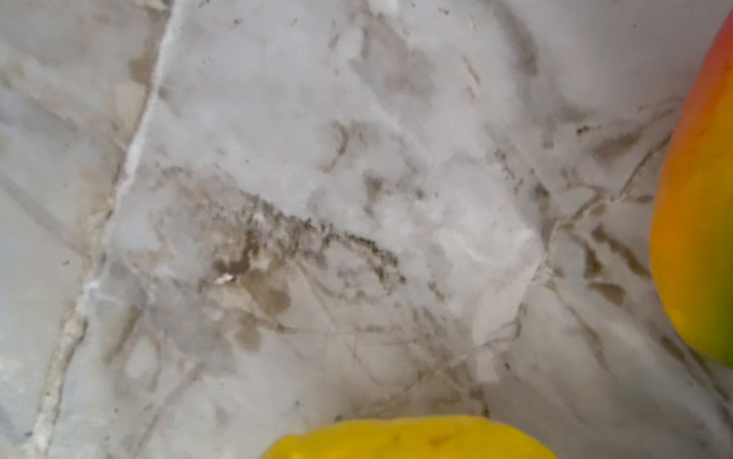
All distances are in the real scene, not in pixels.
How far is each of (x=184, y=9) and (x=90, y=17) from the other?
0.02 m

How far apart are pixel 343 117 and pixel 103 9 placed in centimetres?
6.3

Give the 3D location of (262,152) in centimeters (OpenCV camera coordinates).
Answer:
(-2.4, -1.6, 15.0)

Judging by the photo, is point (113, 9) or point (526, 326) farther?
point (113, 9)

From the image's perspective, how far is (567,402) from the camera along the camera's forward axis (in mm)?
134

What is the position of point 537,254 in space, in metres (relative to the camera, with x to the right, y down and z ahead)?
(0.040, 0.005, 0.141)

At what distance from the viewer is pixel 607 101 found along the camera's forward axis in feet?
0.48

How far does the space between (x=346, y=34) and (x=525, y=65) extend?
4.4 cm

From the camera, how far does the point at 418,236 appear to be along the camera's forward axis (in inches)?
5.65

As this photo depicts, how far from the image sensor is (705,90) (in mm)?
118

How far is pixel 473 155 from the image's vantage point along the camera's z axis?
14.7 centimetres

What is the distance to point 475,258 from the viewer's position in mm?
142

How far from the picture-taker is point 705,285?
0.363 ft

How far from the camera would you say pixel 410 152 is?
0.485 feet

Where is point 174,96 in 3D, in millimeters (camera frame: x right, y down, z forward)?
(-44, -29, 154)

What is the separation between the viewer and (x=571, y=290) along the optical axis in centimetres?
13.9

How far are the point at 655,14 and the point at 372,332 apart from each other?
10.1 centimetres

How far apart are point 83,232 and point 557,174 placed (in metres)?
0.11

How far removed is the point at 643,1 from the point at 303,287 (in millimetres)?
106
